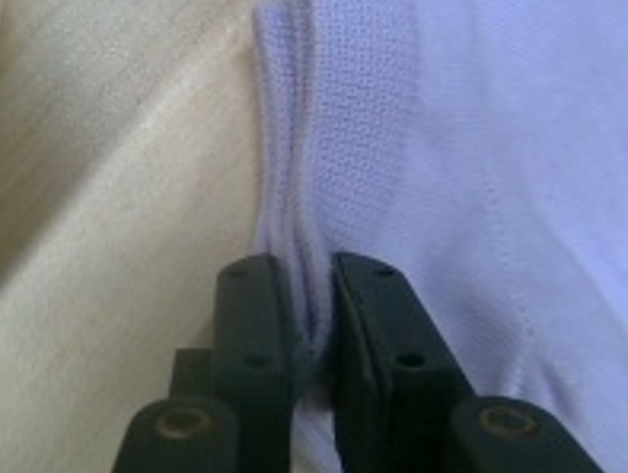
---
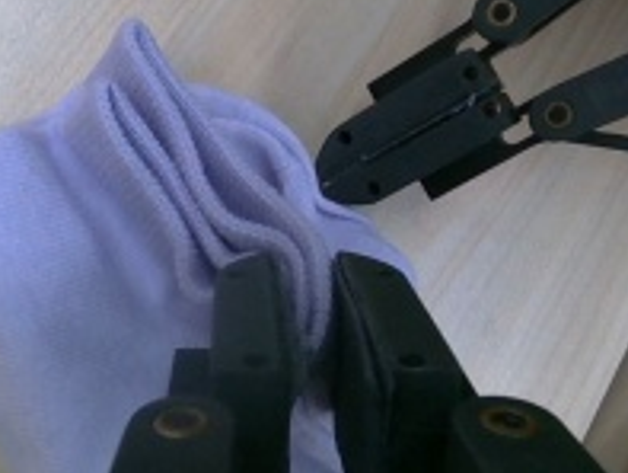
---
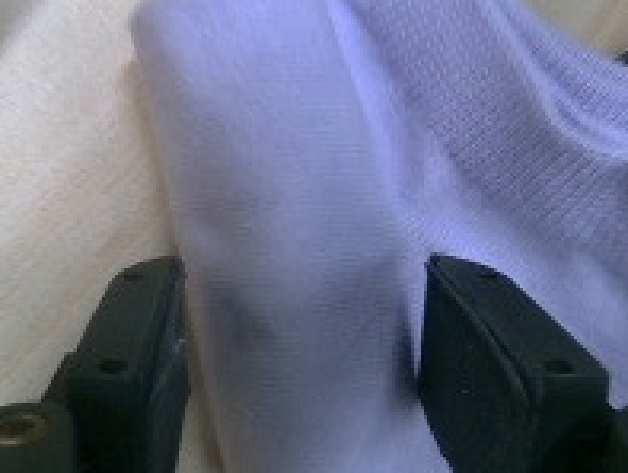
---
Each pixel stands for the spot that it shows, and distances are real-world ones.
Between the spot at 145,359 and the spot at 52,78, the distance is 6.3 cm.
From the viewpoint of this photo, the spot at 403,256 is 10.6 cm away.
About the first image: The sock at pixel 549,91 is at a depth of 12.1 cm.
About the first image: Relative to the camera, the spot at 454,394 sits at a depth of 7.9 cm.
